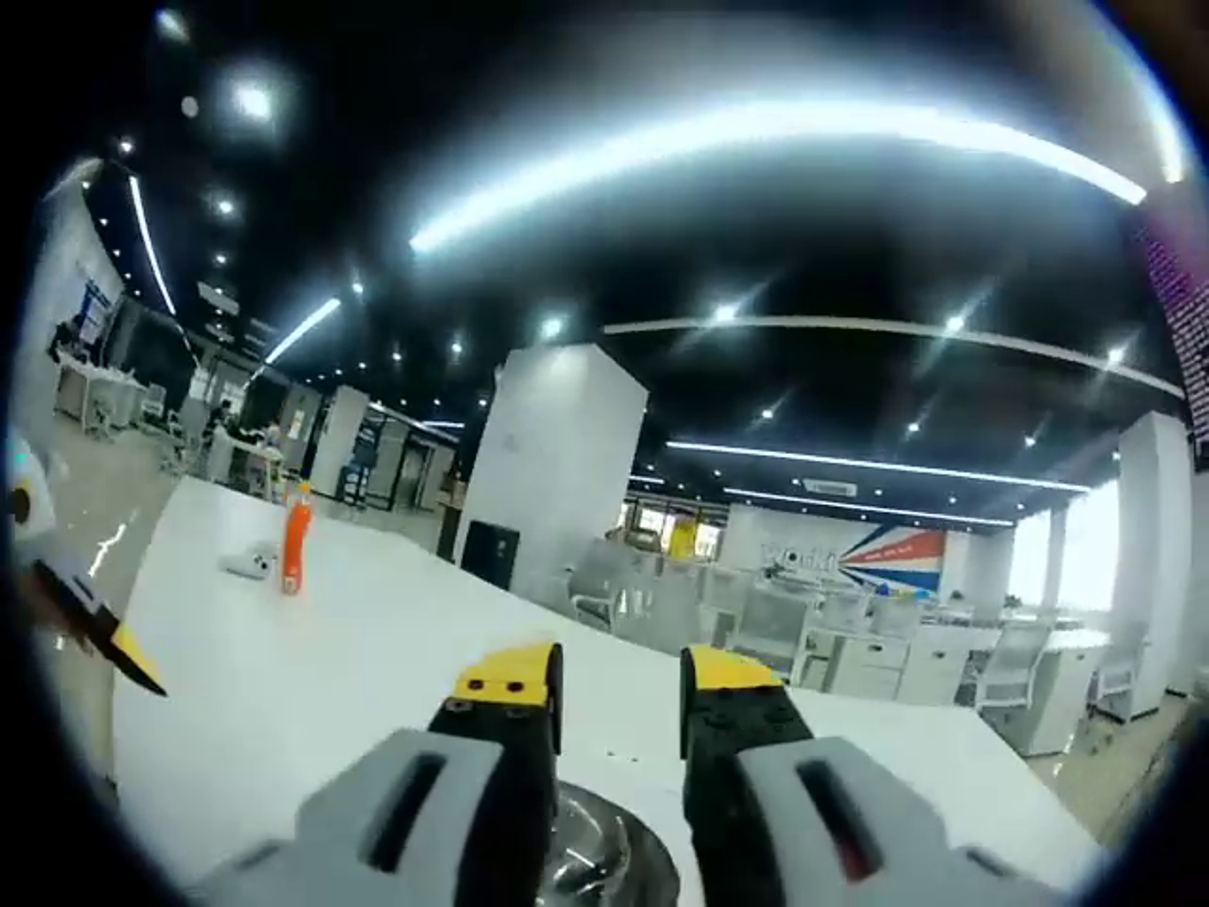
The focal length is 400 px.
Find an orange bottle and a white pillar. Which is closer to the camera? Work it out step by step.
Orange bottle: at (299, 511), depth ≈ 57.5 cm
White pillar: at (560, 435), depth ≈ 326.0 cm
Compare the depths: 57.5 < 326.0
Answer: orange bottle
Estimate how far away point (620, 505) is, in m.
3.939
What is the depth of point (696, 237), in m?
2.311
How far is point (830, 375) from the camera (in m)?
3.304
